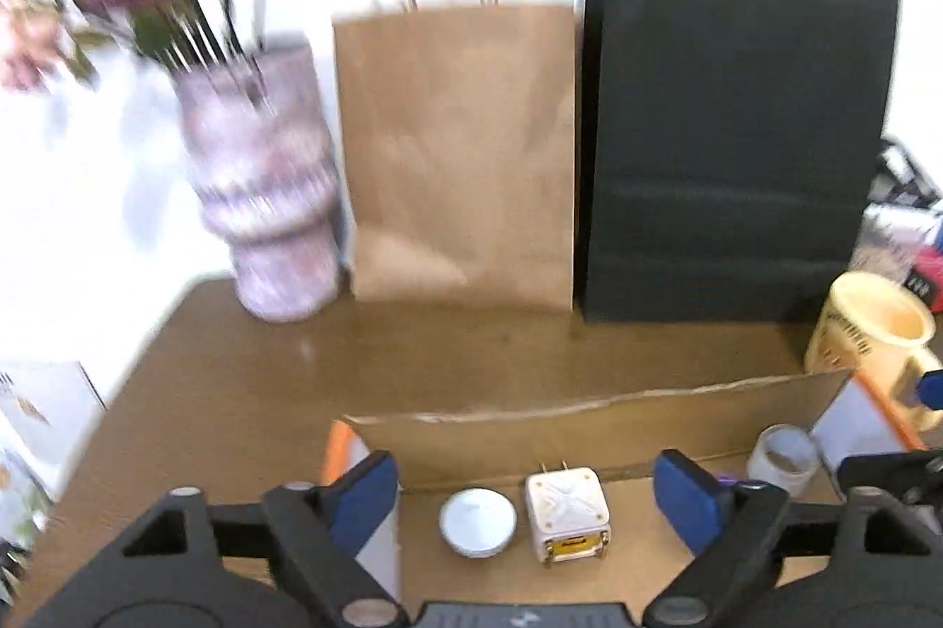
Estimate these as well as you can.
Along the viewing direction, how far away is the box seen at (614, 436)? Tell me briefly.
About 12.2 in.
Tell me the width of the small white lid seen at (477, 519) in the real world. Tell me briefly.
About 1.7 in, judging by the image.
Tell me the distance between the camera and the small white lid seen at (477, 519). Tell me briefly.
Close to 11.2 in.
